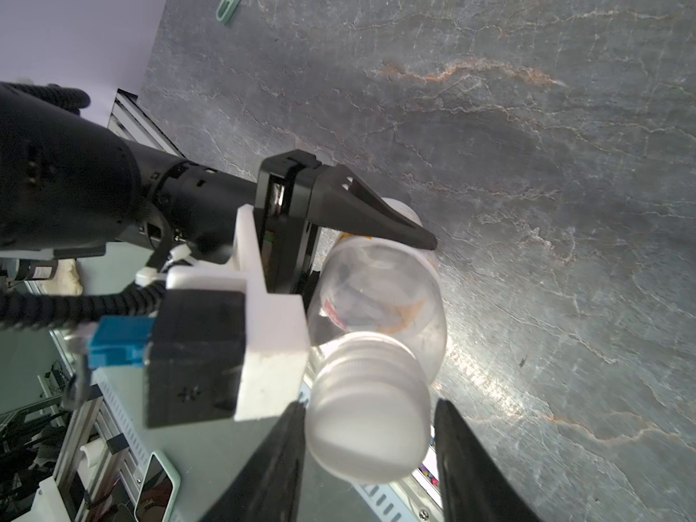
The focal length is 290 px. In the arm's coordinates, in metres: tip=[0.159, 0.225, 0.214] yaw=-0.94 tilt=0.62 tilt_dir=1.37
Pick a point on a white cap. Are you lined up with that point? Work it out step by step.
White cap: pixel (366, 421)
Where the gripper would land if it went straight down: (369, 420)
Error right in the picture ≈ 0.003 m
Error up in the picture ≈ 0.004 m
Picture right, in the arm's axes = (cos(yaw), sin(yaw)) = (cos(-0.94), sin(-0.94)) = (0.590, -0.808)
Picture up, in the arm's axes = (-sin(yaw), cos(yaw)) = (0.808, 0.590)
Move = error right * picture right + error up * picture up = 0.003 * (0.590, -0.808) + 0.004 * (0.808, 0.590) = (0.005, 0.000) m
Goal = tip + move = (0.159, 0.225) + (0.005, 0.000) = (0.164, 0.225) m
Distance to move = sqrt(0.005^2 + 0.000^2) = 0.005 m
Lined up (within 0.02 m)? 0.005 < 0.02, so yes
